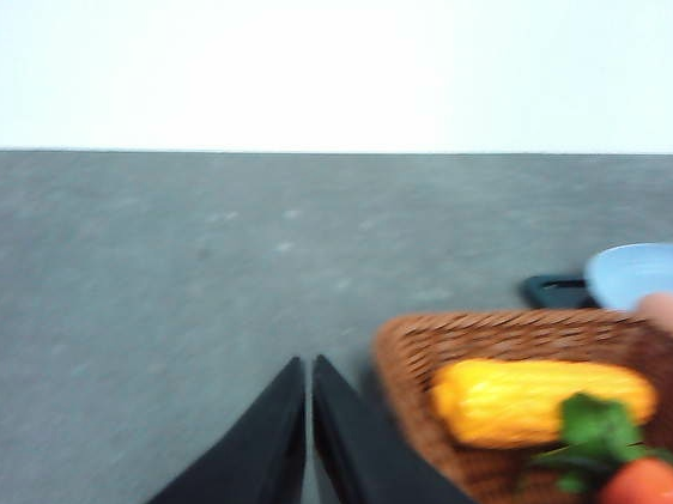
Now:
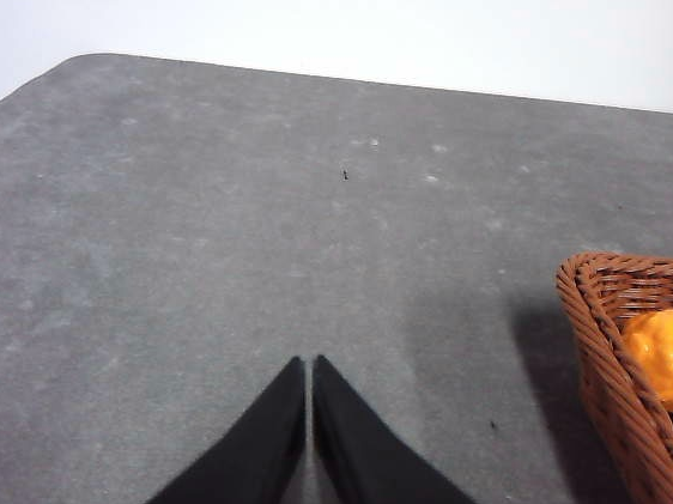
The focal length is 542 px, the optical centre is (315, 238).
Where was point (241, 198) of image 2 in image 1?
[98, 294]
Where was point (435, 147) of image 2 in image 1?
[286, 214]
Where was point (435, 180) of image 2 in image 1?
[287, 247]
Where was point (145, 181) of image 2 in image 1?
out of view
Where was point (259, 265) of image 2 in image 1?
[118, 364]
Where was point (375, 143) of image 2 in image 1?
[231, 216]
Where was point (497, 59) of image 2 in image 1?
[337, 122]
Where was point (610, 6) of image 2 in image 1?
[424, 71]
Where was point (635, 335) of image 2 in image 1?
[439, 387]
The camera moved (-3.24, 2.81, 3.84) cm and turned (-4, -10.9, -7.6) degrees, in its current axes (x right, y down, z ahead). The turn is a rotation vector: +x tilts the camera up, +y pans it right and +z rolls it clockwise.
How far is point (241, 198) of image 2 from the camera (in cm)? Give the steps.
Match in image 1: (98, 294)
Lens distortion: small
With the camera's turn undone = (98, 294) rotated by (4, 10.9, 7.6) degrees = (208, 233)
Parallax in y = 233 - 198 = 35 px
Pixels from centre = 233 - 238 = -5 px
Depth = (focal length * move down - pixels from centre * move ahead) / parallax = (542 * 2.81 - (-5) * 3.84) / 35 = (1523.02 - (-19.2)) / 35 = 1542.22 / 35 = 44.1 cm
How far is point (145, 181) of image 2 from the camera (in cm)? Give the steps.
Match in image 1: out of view, so can't triangulate
Depth by eye ≈ 43.8 cm
